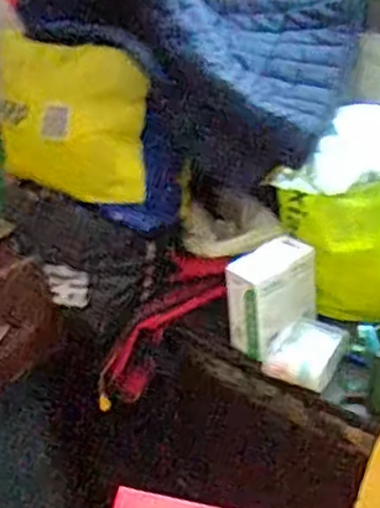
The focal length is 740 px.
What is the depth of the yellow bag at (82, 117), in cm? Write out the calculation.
Edge pixels: (82, 44), (82, 202)
Physical span ~ 25.3 cm
Apparent span = 202 - 44 = 158 px
Distance from the camera = focal length * physical span / apparent span = 740 * 25.3 / 158 = 118.5 cm
